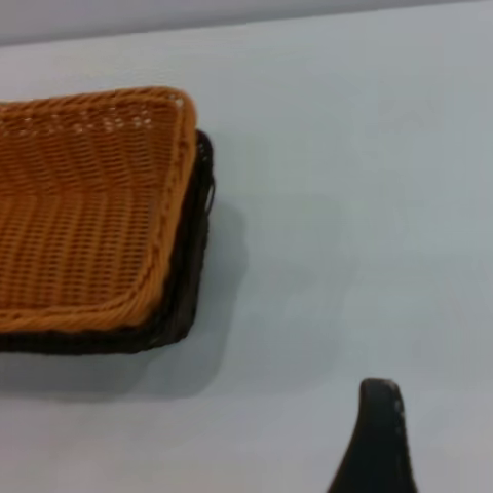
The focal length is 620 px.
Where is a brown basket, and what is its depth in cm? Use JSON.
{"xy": [76, 205], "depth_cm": 57.8}
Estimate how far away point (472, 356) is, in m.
0.490
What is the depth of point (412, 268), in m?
0.535
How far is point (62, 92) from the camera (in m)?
0.699
